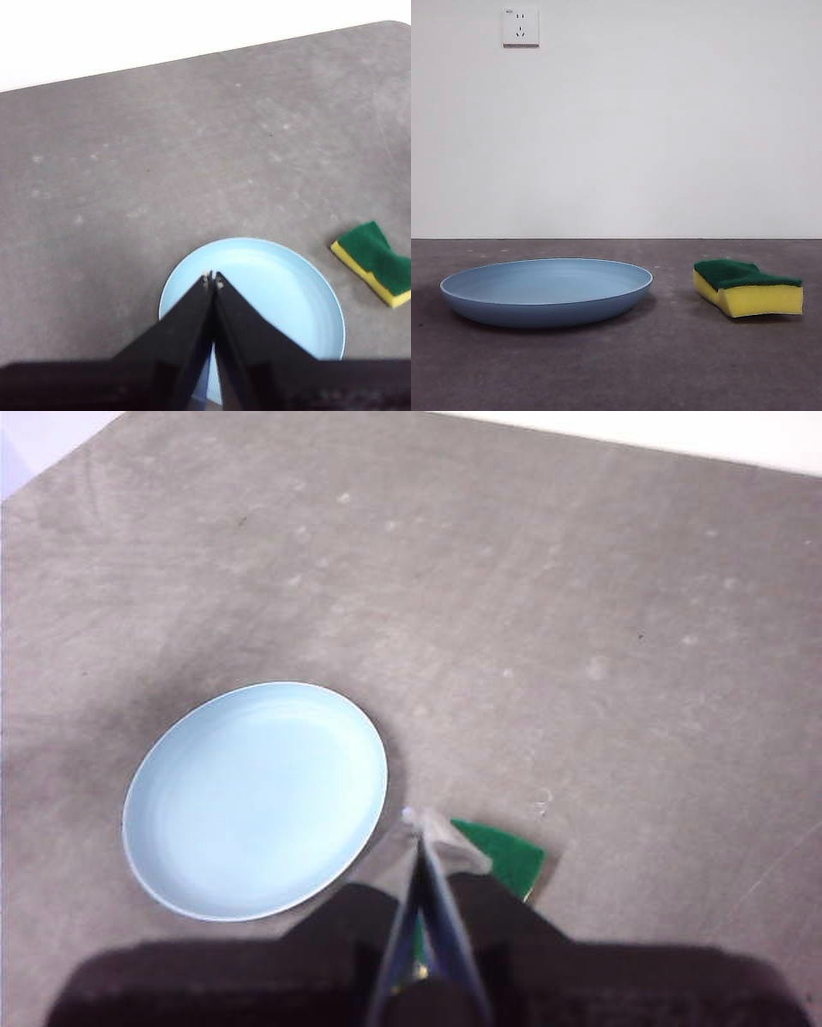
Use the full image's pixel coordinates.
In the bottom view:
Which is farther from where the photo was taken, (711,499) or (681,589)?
(711,499)

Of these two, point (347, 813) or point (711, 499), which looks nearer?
point (347, 813)

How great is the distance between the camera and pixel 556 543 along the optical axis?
0.595 m

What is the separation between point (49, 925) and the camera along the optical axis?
16.46 inches

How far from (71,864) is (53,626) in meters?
0.281

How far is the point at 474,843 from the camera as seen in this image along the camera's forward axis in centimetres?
38.2

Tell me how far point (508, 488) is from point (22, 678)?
53.9 cm

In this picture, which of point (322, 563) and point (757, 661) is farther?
point (322, 563)

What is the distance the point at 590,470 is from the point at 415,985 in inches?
27.12

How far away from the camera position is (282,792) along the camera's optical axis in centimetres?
45.3

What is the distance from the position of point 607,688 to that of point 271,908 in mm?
314

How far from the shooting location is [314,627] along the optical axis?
0.562m

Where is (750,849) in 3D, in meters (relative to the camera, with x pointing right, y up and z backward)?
(0.225, -0.090, -0.398)

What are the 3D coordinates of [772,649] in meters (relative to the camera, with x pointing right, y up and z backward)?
(0.296, 0.058, -0.491)

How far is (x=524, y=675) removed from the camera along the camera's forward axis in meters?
0.502

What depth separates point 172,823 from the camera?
0.444m

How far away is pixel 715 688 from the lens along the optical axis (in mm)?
474
